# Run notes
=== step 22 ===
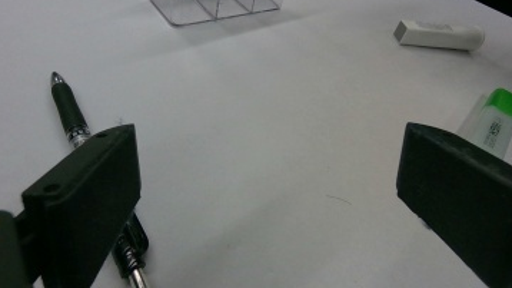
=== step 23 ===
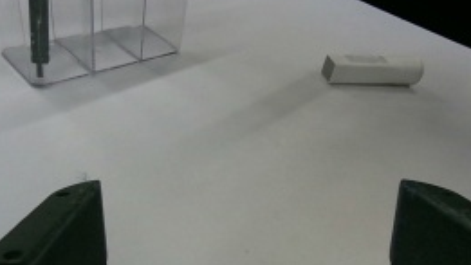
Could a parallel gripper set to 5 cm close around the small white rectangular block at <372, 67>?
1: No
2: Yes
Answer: 2
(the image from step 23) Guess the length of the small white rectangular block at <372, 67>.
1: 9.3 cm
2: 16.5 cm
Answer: 1
